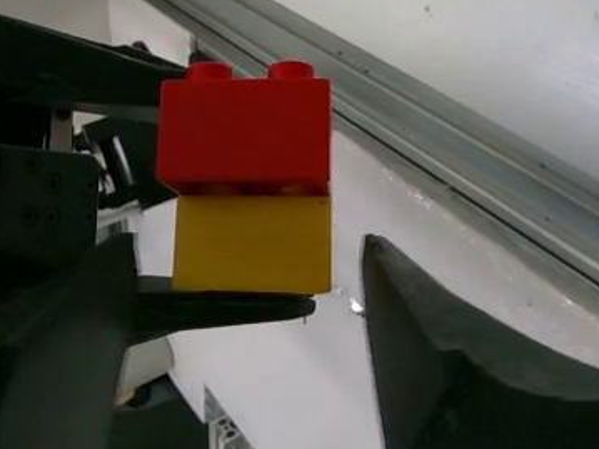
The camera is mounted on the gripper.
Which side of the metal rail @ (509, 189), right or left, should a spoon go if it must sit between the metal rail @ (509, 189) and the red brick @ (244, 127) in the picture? left
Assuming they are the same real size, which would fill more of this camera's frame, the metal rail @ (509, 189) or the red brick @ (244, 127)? the red brick
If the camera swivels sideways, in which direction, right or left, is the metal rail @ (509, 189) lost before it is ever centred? left
